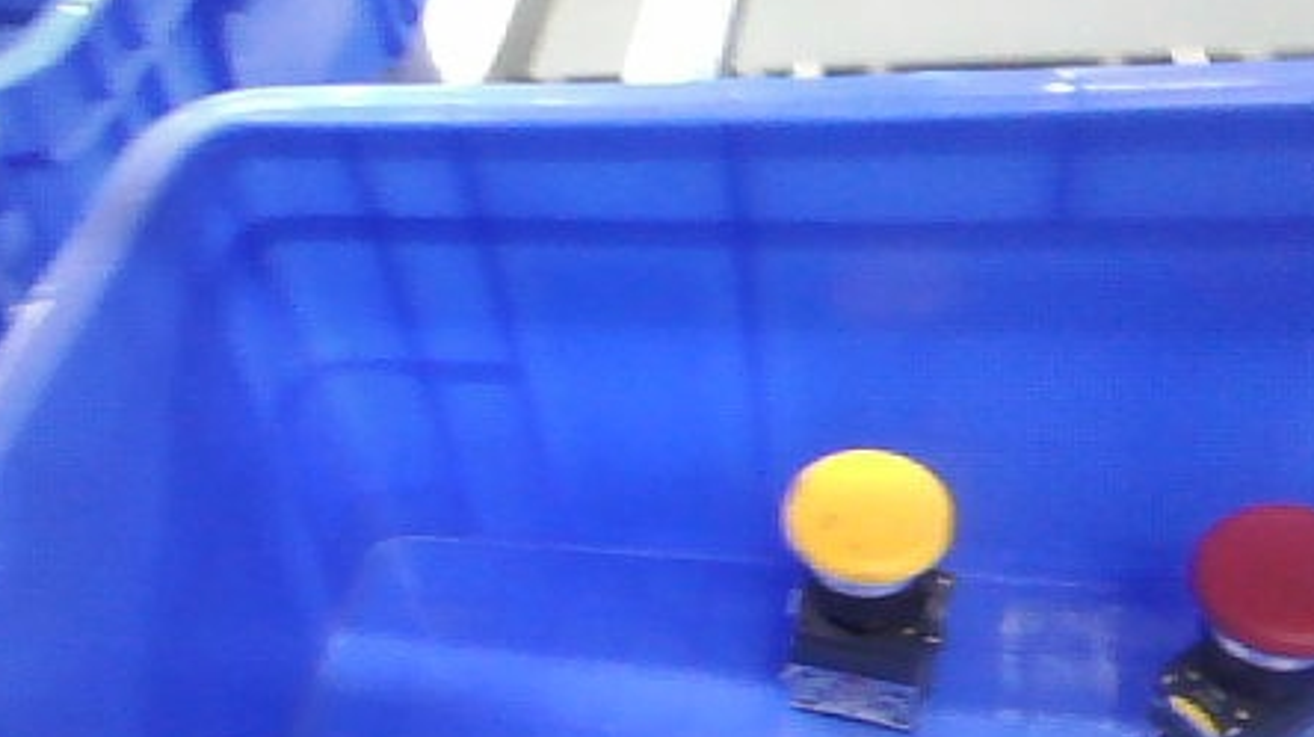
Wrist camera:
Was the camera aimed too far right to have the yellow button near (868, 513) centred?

No.

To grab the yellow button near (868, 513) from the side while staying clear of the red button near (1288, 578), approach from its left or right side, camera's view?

Left.

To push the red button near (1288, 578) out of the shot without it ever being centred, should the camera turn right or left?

Left.

